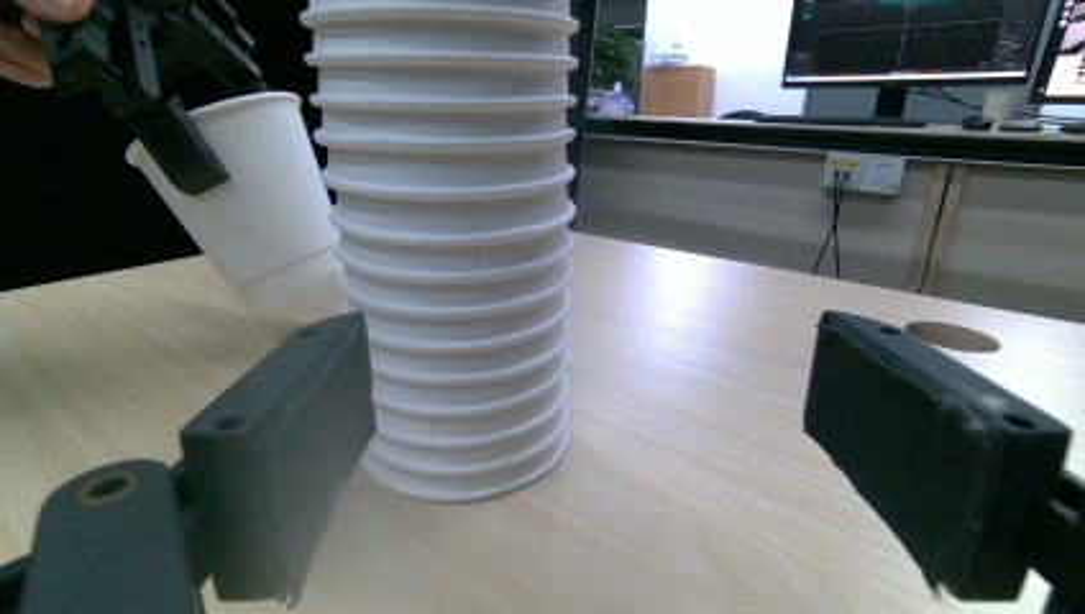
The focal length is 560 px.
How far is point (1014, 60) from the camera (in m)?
1.313
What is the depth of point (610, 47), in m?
4.327
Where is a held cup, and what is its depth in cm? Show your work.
Location: (254, 193)
Endpoints: (202, 105), (277, 268)
Size in the image = sqrt((277 - 202)^2 + (268 - 105)^2) = 179 px
Real size: about 8.2 cm
Distance = focal length * real size / size in the image = 560 * 8.2 / 179 = 25.7 cm
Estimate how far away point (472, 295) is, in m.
0.173
